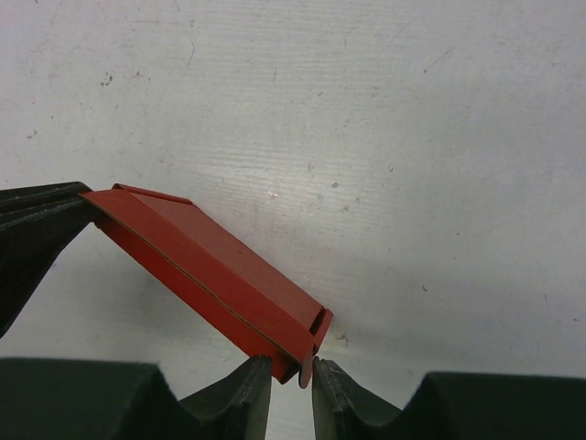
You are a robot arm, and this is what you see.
Operator: please estimate depth for the spot at (x=574, y=323)
Robot: 8.3 in
Operator: Next, the distance between the spot at (x=574, y=323) and the spot at (x=227, y=166).
Robot: 9.3 in
Operator: Tell me the distance between the camera and the spot at (x=89, y=301).
Robot: 10.6 in
Operator: Estimate how far from the lens the spot at (x=227, y=166) is.
Robot: 10.0 in
Operator: Distance from the spot at (x=205, y=134) to the spot at (x=466, y=82)?
Robot: 7.0 in
Operator: At what distance from the camera does the spot at (x=554, y=298) appear?
Robot: 8.4 in
Operator: Tell me if the spot at (x=205, y=134) is beyond 7.5 in from the camera.
Robot: yep
Operator: What's the depth of the spot at (x=466, y=82) in this frame?
Robot: 8.9 in
